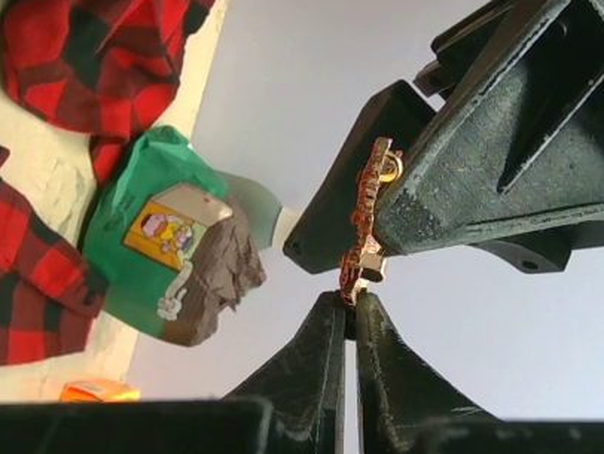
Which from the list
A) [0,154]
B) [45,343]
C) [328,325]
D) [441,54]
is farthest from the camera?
[45,343]

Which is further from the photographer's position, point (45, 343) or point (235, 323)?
point (235, 323)

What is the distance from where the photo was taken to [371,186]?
13.5cm

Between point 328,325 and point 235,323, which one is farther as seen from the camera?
point 235,323

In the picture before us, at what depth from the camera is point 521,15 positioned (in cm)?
14.1

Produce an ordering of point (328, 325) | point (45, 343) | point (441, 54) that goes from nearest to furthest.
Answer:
point (328, 325), point (441, 54), point (45, 343)

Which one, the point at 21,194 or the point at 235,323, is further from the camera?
the point at 235,323

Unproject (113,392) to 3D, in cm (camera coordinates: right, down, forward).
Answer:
(-19.1, 16.9, 61.4)

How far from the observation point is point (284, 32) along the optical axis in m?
0.730

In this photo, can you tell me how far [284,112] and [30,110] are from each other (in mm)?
379

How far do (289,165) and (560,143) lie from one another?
0.590 meters

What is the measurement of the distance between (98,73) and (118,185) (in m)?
0.095

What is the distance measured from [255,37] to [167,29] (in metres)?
0.244

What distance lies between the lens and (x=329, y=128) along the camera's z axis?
726 millimetres

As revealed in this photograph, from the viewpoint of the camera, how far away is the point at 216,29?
71.7cm

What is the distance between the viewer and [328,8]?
2.377 feet

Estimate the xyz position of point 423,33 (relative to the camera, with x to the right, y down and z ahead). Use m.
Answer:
(0.150, -0.239, 0.714)

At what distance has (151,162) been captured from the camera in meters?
0.534

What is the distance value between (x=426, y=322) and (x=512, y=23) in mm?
602

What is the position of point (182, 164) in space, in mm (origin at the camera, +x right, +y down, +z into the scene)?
(-108, -57, 546)

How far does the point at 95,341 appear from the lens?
622mm

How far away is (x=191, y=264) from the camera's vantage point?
505 mm

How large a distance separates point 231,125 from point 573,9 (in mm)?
620
